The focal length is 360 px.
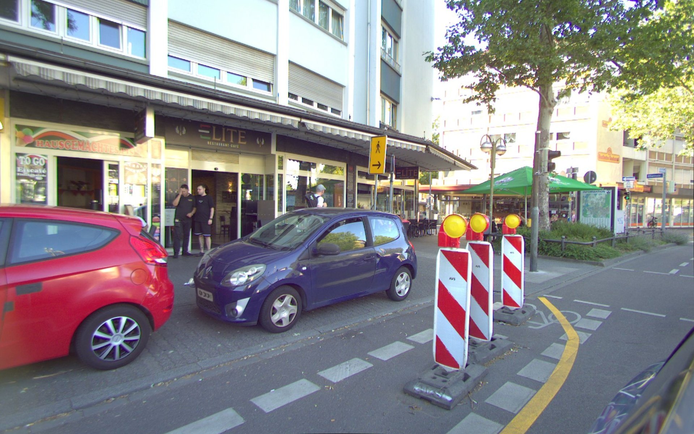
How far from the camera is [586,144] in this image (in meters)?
29.2

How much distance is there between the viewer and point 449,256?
35.2 ft

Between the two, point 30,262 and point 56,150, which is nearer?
point 30,262

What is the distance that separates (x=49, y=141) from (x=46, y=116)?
1.57ft

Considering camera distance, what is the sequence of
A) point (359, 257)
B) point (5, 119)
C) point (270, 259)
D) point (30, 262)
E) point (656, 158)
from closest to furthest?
point (30, 262)
point (270, 259)
point (359, 257)
point (5, 119)
point (656, 158)

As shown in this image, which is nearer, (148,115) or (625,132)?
(148,115)

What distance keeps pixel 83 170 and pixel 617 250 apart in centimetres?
1790

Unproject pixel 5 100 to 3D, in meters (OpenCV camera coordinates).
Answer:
(-6.51, -2.09, 6.94)

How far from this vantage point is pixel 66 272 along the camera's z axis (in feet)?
10.0

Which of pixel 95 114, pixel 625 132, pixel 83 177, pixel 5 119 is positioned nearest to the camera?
pixel 5 119

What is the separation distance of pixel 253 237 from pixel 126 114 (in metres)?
5.47

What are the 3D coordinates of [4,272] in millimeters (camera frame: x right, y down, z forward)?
(-2634, 450, 2797)

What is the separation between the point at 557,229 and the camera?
11.9 meters

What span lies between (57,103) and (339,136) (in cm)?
724

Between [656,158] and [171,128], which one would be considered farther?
[656,158]

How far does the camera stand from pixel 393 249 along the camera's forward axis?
5769mm

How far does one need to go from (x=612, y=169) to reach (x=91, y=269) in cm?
3672

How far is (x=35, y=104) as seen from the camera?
7226mm

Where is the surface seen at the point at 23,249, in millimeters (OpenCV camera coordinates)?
(-2704, 298, 3041)

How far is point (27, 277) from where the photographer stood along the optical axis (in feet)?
9.42

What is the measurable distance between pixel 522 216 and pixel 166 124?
1441cm

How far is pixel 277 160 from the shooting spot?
36.0ft

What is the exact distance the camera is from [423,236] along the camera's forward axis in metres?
17.6
